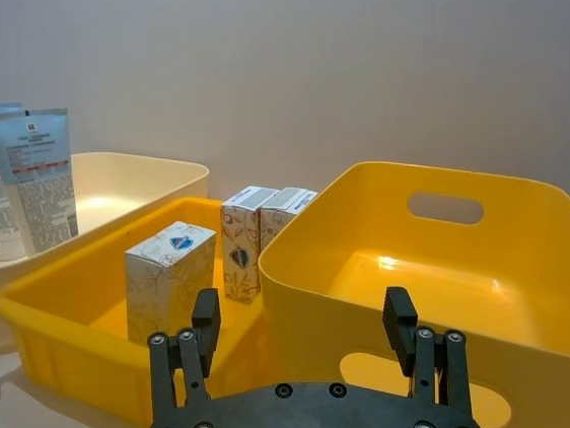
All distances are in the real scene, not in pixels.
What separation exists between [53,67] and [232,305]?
52.1cm

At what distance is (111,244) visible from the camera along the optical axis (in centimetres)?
35.8

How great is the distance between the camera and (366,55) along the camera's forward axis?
1.479 ft

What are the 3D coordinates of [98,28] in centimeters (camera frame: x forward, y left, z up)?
(57.5, 27.1, 26.9)

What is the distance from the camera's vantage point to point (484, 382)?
0.18 m

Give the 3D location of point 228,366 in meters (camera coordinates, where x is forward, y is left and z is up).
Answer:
(0.226, 0.032, -0.088)

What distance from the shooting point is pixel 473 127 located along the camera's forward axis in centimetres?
43.4

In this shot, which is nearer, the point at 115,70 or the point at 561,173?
the point at 561,173

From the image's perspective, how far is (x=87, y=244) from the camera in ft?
1.13

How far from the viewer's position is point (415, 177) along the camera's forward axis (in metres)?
0.44

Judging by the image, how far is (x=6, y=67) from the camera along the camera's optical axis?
2.208 feet

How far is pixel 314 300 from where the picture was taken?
19.8 centimetres

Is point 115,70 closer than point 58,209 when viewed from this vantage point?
No

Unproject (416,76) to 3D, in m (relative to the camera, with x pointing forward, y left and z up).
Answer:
(0.439, -0.143, 0.150)

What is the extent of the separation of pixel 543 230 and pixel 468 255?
0.08 meters

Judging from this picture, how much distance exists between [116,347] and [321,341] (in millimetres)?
119

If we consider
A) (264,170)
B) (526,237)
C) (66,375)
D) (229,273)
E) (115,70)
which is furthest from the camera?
(115,70)

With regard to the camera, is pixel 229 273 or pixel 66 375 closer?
pixel 66 375

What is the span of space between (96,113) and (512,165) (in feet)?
1.94

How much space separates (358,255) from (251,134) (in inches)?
8.44

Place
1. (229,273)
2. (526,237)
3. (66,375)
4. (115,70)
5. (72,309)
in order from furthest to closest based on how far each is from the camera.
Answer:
(115,70) → (526,237) → (229,273) → (72,309) → (66,375)

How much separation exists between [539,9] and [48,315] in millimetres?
486

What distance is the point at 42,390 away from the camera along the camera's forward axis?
28.1cm
